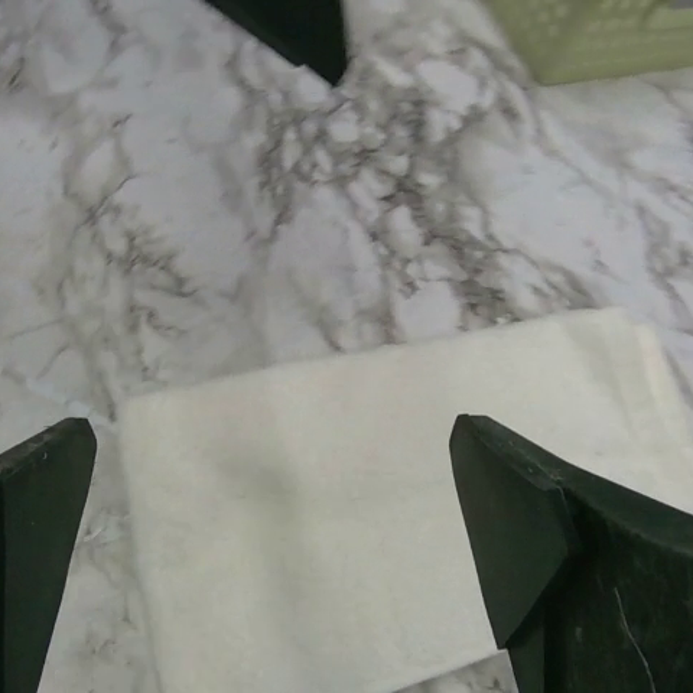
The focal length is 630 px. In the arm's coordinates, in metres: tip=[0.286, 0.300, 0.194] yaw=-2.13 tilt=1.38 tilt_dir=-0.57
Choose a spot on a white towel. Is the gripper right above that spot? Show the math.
White towel: at (299, 534)
Where the gripper would land: (250, 562)
Error right in the image ≈ 0.024 m
Error up in the image ≈ 0.014 m
Image right, in the arm's axes = (cos(yaw), sin(yaw)) = (cos(-2.13), sin(-2.13)) = (-0.531, -0.848)
Image up, in the arm's axes = (-sin(yaw), cos(yaw)) = (0.848, -0.531)
Move = error right · image right + error up · image up = 0.024 · (-0.531, -0.848) + 0.014 · (0.848, -0.531) = (-0.001, -0.028) m
New position = tip + move = (0.286, 0.300) + (-0.001, -0.028) = (0.285, 0.272) m
Distance to move = √((-0.001)² + (-0.028)²) = 0.028 m
Lined up (within 0.02 m)? 0.028 ≥ 0.02, so no
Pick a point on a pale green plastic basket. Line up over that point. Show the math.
Pale green plastic basket: at (583, 39)
Where the gripper would land: (250, 562)
Error right in the image ≈ 0.218 m
Error up in the image ≈ 0.339 m
Image right, in the arm's axes = (cos(yaw), sin(yaw)) = (cos(-2.13), sin(-2.13)) = (-0.531, -0.848)
Image up, in the arm's axes = (-sin(yaw), cos(yaw)) = (0.848, -0.531)
Move = error right · image right + error up · image up = 0.218 · (-0.531, -0.848) + 0.339 · (0.848, -0.531) = (0.172, -0.365) m
New position = tip + move = (0.286, 0.300) + (0.172, -0.365) = (0.458, -0.065) m
Distance to move = √(0.172² + (-0.365)²) = 0.403 m
Lined up before moving (within 0.02 m)? 0.403 ≥ 0.02, so no
